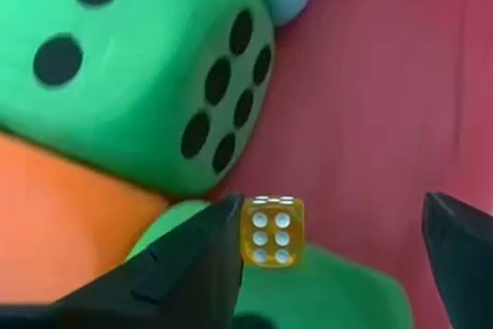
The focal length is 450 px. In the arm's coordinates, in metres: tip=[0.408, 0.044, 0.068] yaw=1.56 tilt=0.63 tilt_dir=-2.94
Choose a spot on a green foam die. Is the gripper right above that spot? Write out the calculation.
Green foam die: pixel (327, 307)
Spot straight below the gripper: (351, 226)
Gap right in the picture ≈ -0.004 m
Gap up in the picture ≈ -0.023 m
Picture right, in the arm's axes = (cos(yaw), sin(yaw)) = (cos(1.56), sin(1.56)) = (0.011, 1.000)
Picture up, in the arm's axes = (-sin(yaw), cos(yaw)) = (-1.000, 0.011)
Move = gap right · picture right + gap up · picture up = -0.004 · (0.011, 1.000) + (-0.023) · (-1.000, 0.011) = (0.023, -0.004) m
Goal = tip + move = (0.408, 0.044) + (0.023, -0.004) = (0.431, 0.040) m
Distance to move = √(0.023² + (-0.004)²) = 0.023 m
Lined up (within 0.02 m)? 0.023 ≥ 0.02, so no
